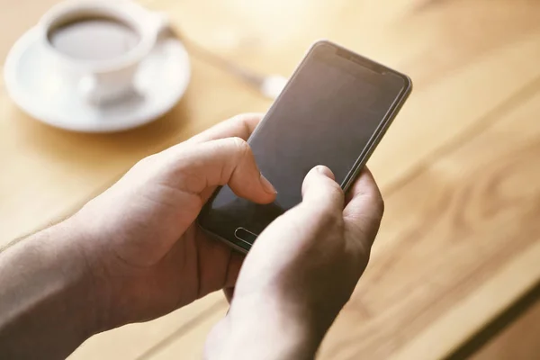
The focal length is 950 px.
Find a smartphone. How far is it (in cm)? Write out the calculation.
Location: (311, 136)
Endpoints: (218, 237), (380, 64)
Span in the image = sqrt((380 - 218)**2 + (237 - 64)**2) = 237 px
Actual span ~ 13.2 cm
Distance from the camera = focal length * actual span / span in the image = 950 * 13.2 / 237 = 52.9 cm
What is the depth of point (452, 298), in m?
0.529
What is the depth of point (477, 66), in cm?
63.6
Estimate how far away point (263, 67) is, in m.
0.625
